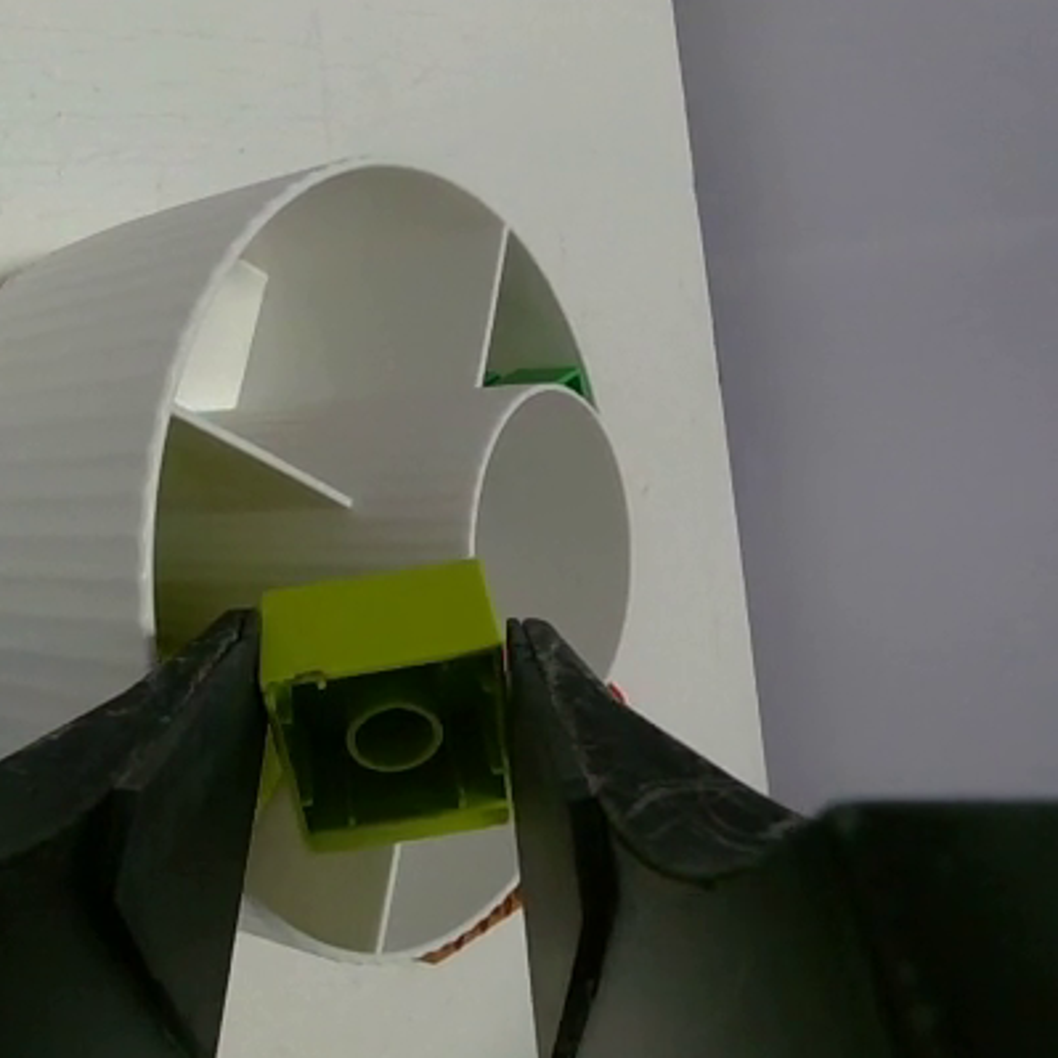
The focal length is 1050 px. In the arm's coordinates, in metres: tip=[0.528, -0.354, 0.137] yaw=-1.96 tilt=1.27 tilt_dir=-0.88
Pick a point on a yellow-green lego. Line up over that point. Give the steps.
Yellow-green lego: at (380, 664)
Where the gripper would land: (385, 639)
Offset right in the picture ≈ -0.014 m
Offset up in the picture ≈ -0.003 m
Picture right, in the arm's axes = (cos(yaw), sin(yaw)) = (cos(-1.96), sin(-1.96)) = (-0.379, -0.925)
Picture up, in the arm's axes = (-sin(yaw), cos(yaw)) = (0.925, -0.379)
Move = offset right · picture right + offset up · picture up = -0.014 · (-0.379, -0.925) + (-0.003) · (0.925, -0.379) = (0.003, 0.014) m
Goal = tip + move = (0.528, -0.354) + (0.003, 0.014) = (0.531, -0.340) m
Length of the move = √(0.003² + 0.014²) = 0.014 m
Lined up to begin with (within 0.02 m)? 0.014 < 0.02, so yes
